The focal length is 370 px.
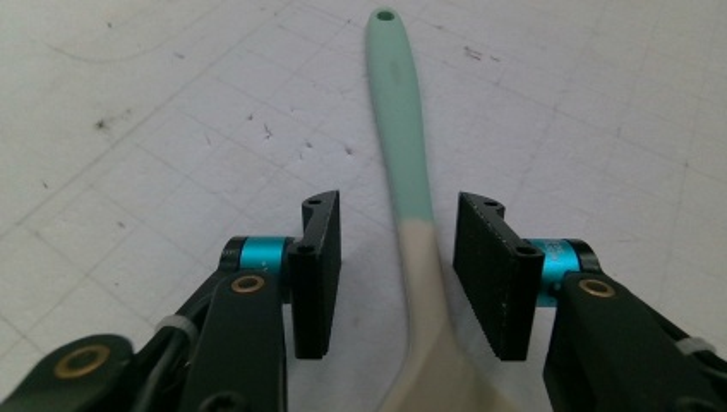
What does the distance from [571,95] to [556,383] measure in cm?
12.2

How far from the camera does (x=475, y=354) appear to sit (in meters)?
0.09

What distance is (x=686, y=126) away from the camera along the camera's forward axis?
0.470 ft

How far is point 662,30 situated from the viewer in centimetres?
17.2

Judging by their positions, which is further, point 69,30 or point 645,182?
point 69,30

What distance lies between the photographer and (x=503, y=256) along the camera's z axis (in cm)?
7.2

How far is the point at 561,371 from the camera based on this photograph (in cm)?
6.6

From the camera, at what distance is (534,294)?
71 mm

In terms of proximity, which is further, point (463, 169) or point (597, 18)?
point (597, 18)

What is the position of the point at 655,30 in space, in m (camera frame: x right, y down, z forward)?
(0.136, -0.082, 0.173)

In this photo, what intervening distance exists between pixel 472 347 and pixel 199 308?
0.06 m

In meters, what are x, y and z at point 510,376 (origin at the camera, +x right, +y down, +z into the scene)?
(0.035, 0.041, 0.090)

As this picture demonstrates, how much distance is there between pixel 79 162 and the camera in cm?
12.5

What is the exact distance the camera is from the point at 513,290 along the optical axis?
7.1 centimetres

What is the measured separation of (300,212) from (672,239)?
12.0 cm

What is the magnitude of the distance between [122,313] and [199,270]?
22mm

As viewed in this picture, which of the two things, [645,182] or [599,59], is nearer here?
[645,182]
